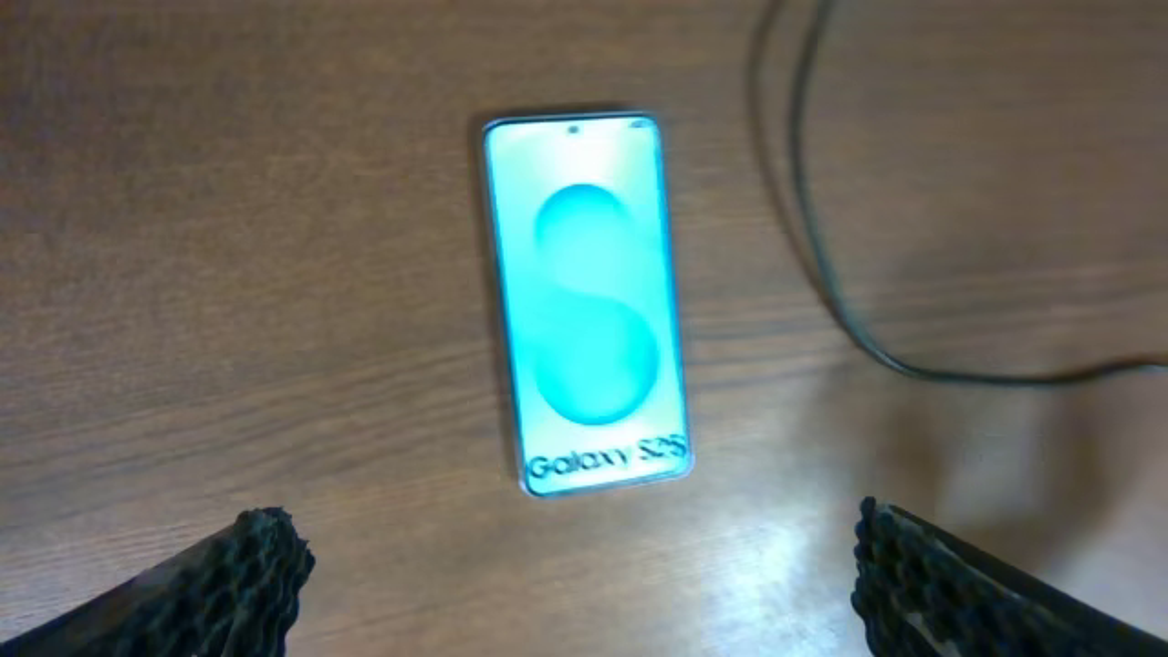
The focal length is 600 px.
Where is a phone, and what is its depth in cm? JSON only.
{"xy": [573, 165], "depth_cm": 22.8}
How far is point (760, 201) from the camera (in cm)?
25.6
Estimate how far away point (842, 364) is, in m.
0.269
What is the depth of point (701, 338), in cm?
25.3
